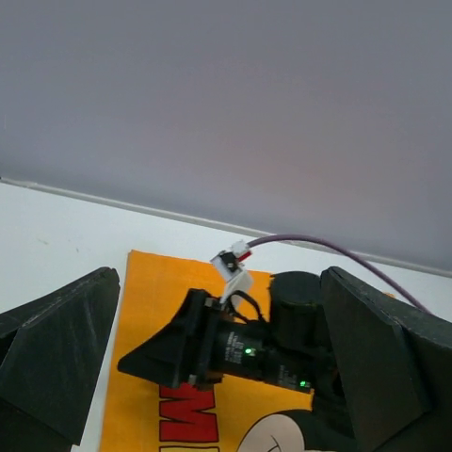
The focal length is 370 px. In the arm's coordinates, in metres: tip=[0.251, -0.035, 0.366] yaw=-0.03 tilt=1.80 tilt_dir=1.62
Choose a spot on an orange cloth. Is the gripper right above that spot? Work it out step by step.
Orange cloth: pixel (138, 426)
Spot straight below the gripper: below the image
Offset right in the image ≈ 0.007 m
Offset up in the image ≈ 0.098 m
Image right, in the arm's axes = (cos(yaw), sin(yaw)) = (cos(-0.03), sin(-0.03)) = (1.000, -0.030)
Image up, in the arm's axes = (-sin(yaw), cos(yaw)) = (0.030, 1.000)
Move = offset right × image right + offset up × image up = 0.007 × (1.000, -0.030) + 0.098 × (0.030, 1.000) = (0.010, 0.098) m
Goal = tip + move = (0.251, -0.035) + (0.010, 0.098) = (0.261, 0.063) m
Length of the move = √(0.010² + 0.098²) = 0.099 m
Lined up (within 0.02 m)? 0.099 ≥ 0.02, so no
